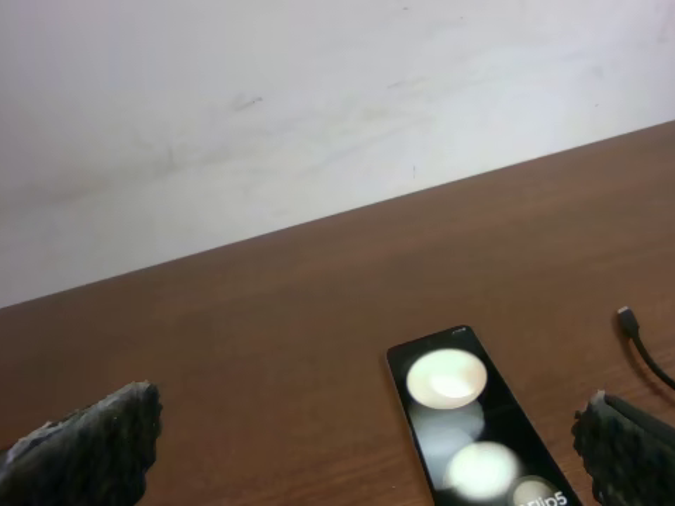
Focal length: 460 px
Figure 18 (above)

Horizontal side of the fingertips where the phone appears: right
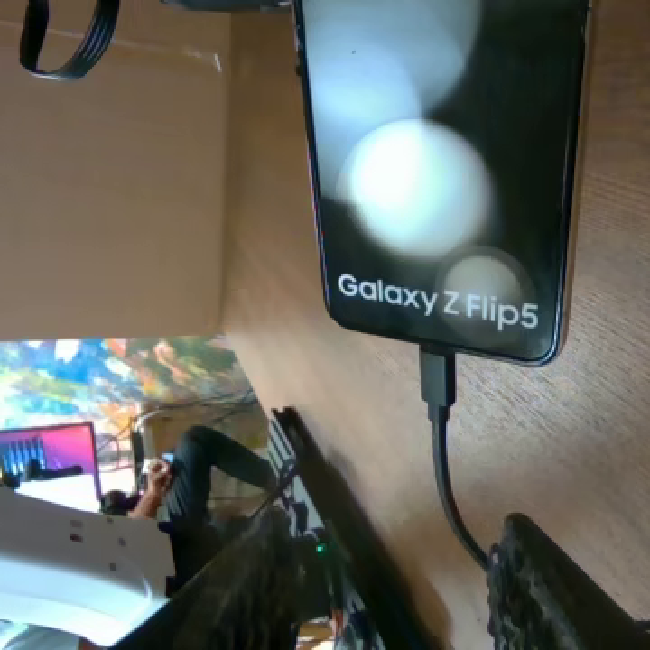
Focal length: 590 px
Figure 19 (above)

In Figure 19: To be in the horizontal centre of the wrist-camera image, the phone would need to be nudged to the left.
